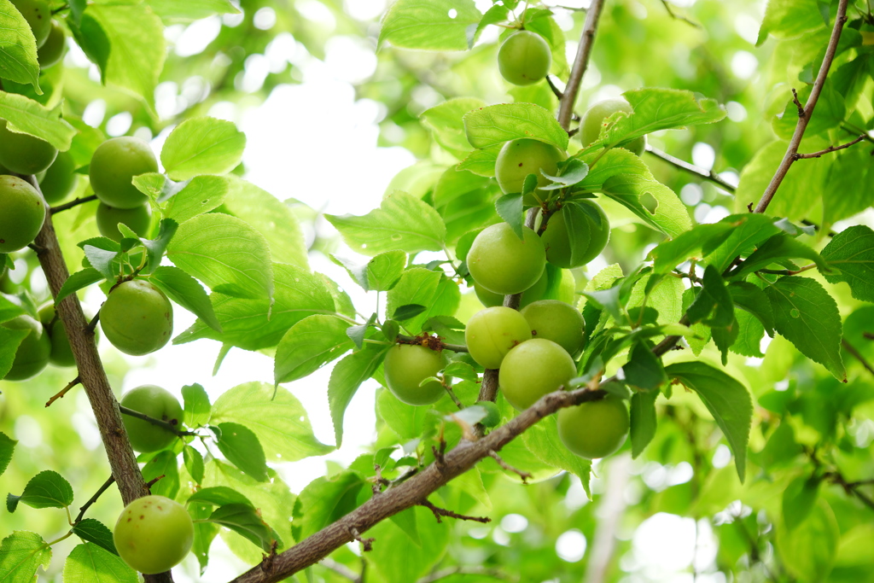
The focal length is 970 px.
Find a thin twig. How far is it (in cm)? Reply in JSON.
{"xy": [691, 169], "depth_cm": 58.6}
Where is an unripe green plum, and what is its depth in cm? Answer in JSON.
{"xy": [154, 534], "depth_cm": 40.9}
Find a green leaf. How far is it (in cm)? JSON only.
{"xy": [264, 312], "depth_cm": 45.1}
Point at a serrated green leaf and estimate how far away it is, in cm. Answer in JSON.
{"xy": [720, 404], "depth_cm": 38.6}
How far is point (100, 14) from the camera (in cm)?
54.6
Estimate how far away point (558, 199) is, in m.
0.431
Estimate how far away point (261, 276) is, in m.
0.424
